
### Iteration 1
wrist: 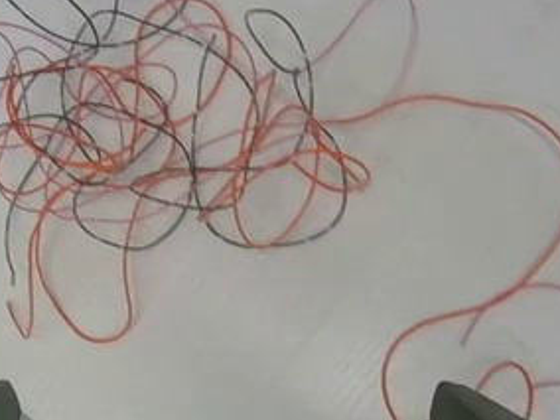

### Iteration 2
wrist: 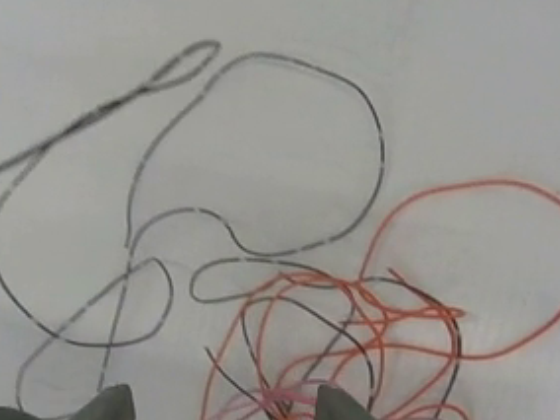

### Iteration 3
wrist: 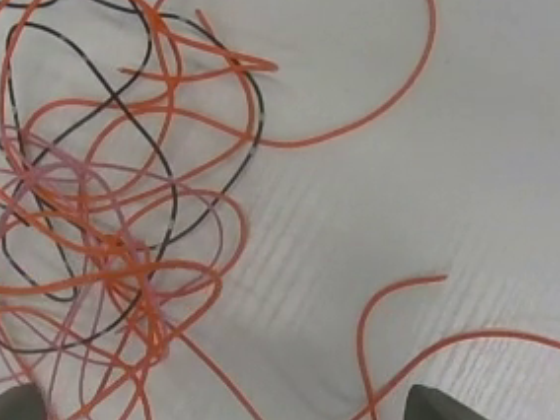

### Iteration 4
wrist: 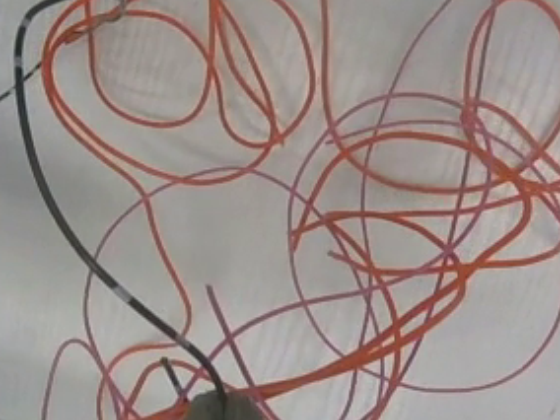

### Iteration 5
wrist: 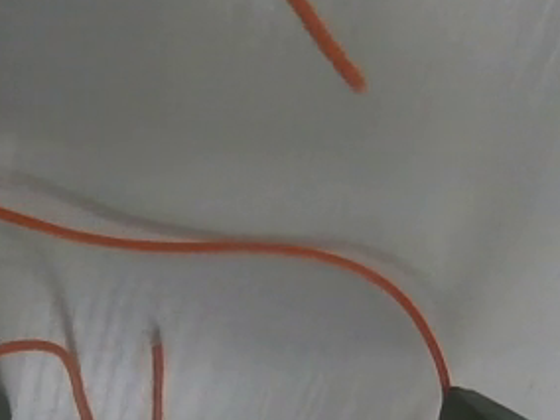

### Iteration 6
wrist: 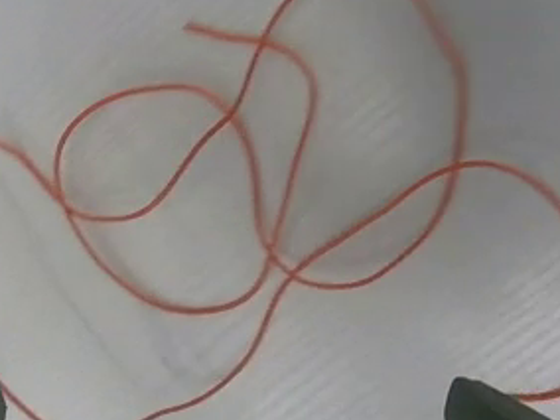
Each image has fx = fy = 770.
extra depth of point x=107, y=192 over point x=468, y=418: 13 centimetres
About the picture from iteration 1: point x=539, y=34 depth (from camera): 42 centimetres
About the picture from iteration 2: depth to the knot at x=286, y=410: 37 centimetres
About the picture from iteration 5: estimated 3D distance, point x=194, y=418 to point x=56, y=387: 3 centimetres
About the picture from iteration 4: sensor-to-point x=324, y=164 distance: 30 centimetres
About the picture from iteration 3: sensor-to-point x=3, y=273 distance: 29 centimetres
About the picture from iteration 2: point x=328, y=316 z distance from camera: 38 centimetres
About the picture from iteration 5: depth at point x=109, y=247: 13 centimetres
